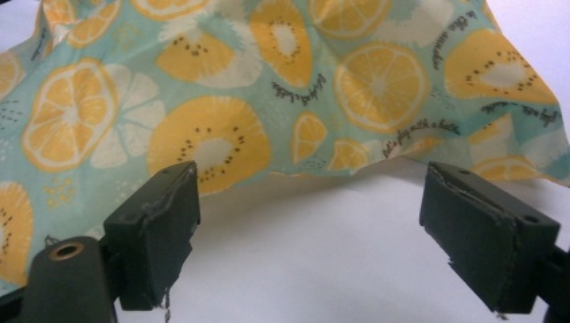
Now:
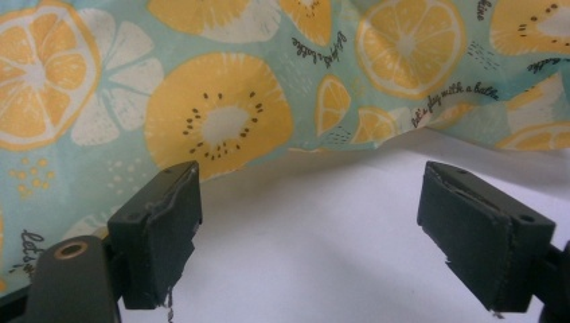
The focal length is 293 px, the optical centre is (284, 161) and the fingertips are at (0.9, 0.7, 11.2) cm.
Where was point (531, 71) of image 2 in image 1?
[485, 112]
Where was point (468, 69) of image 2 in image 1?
[432, 108]
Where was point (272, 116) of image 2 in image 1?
[252, 146]
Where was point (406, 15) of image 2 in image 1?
[377, 61]
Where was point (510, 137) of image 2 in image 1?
[473, 168]
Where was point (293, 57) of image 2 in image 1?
[273, 98]
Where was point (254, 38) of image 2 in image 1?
[239, 83]
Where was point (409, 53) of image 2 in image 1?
[380, 93]
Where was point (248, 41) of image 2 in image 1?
[233, 86]
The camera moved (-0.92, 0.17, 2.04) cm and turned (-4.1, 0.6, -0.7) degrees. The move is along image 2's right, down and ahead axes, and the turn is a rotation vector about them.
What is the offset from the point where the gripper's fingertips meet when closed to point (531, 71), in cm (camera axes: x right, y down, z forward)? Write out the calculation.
Same point in image 1: (485, 112)
Lens distortion: small
Without the rotation = (485, 112) rotated by (4.1, -0.6, 0.7) degrees = (484, 93)
Disparity in x = 484 - 531 = -47 px
Pixels from centre = 484 - 284 = 200 px
Depth = (focal length * move right - pixels from centre * move ahead) / disparity = (293 * (-0.92) - 200 * 2.04) / (-47) = (-269.56 - 408) / (-47) = -677.56 / (-47) = 14.4 cm
Right of the camera ≈ 12.3 cm
Down from the camera ≈ -4.4 cm
Offset = (right, down, depth) - fingertips = (12.3, -4.4, 14.4) - (0.9, 0.7, 11.2) = (11.4, -5.1, 3.2) cm
Would the fingertips close on that exact spot? no
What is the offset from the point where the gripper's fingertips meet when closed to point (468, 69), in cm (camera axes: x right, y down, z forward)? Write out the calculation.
Same point in image 1: (432, 108)
Lens distortion: small
Without the rotation = (432, 108) rotated by (4.1, -0.6, 0.7) degrees = (431, 88)
Disparity in x = 431 - 468 = -37 px
Pixels from centre = 431 - 284 = 147 px
Depth = (focal length * move right - pixels from centre * move ahead) / disparity = (293 * (-0.92) - 147 * 2.04) / (-37) = (-269.56 - 299.88) / (-37) = -569.44 / (-37) = 15.4 cm
Right of the camera = (x - centre x) * depth / focal length = (468 - 284) * 15.4 / 293 = 9.7 cm
Down from the camera = (y - centre y) * depth / focal length = (69 - 161) * 15.4 / 293 = -4.8 cm
Offset = (right, down, depth) - fingertips = (9.7, -4.8, 15.4) - (0.9, 0.7, 11.2) = (8.8, -5.5, 4.2) cm
Would the fingertips close on that exact spot? no
